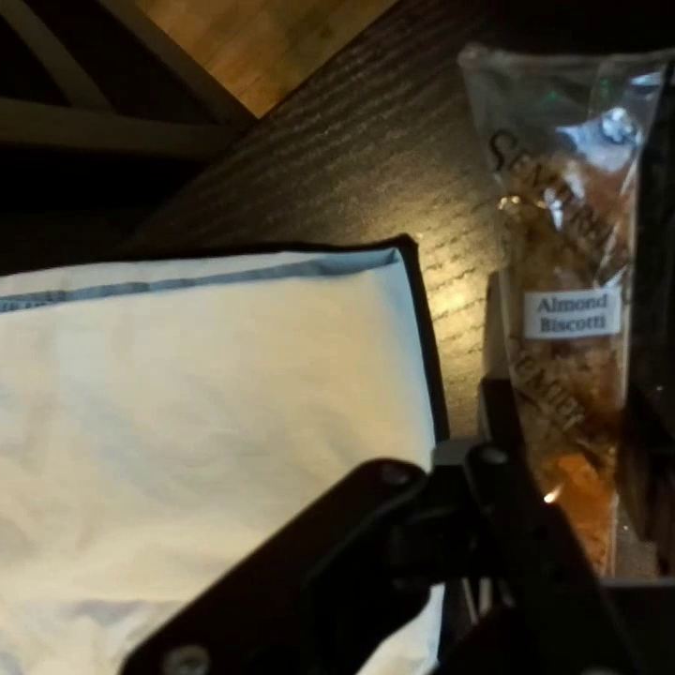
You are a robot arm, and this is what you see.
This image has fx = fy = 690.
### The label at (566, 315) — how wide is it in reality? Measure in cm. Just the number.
1.0

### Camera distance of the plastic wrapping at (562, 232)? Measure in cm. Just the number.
14.6

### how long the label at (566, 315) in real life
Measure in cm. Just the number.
2.1

